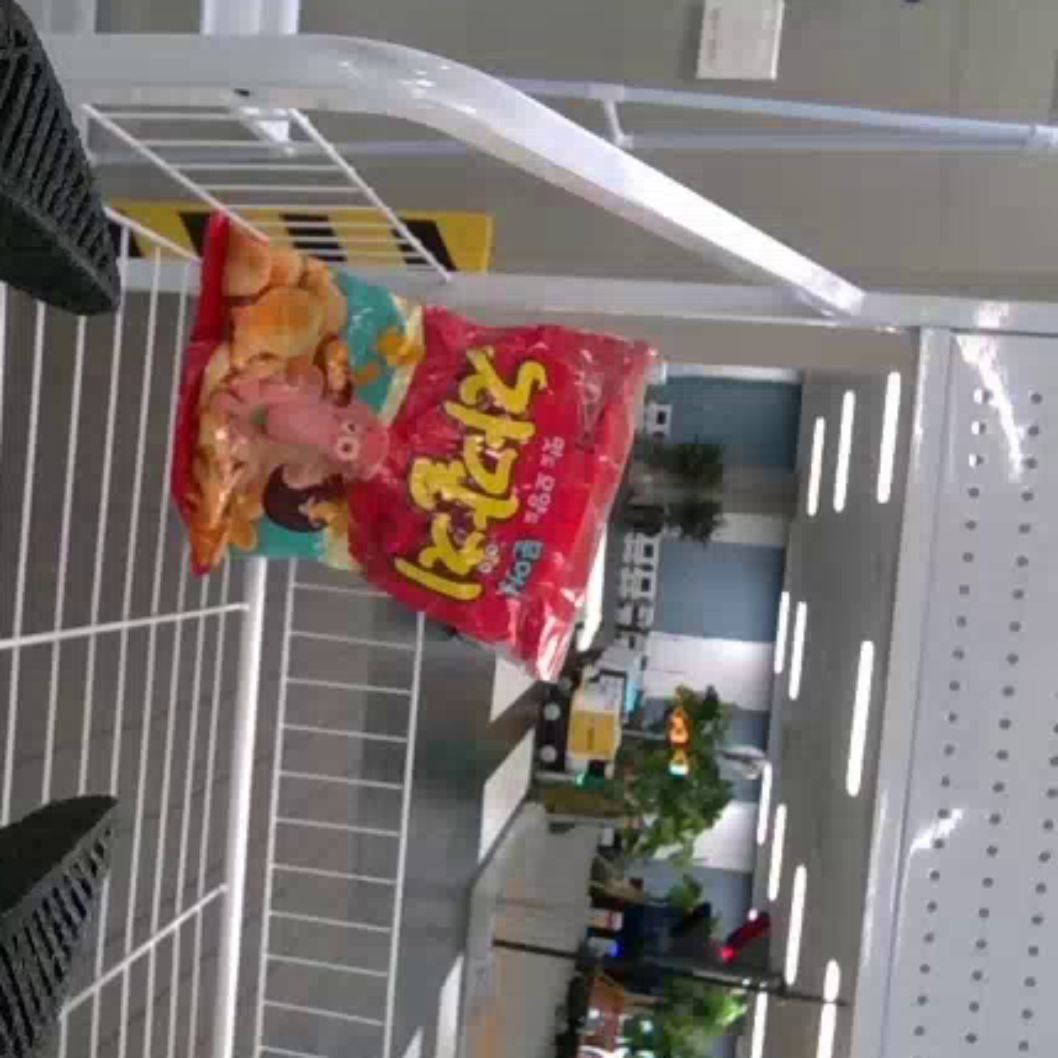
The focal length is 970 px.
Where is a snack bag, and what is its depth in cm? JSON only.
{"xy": [398, 440], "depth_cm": 44.2}
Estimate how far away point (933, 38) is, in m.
1.402
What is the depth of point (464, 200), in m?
1.565
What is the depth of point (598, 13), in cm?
150.1
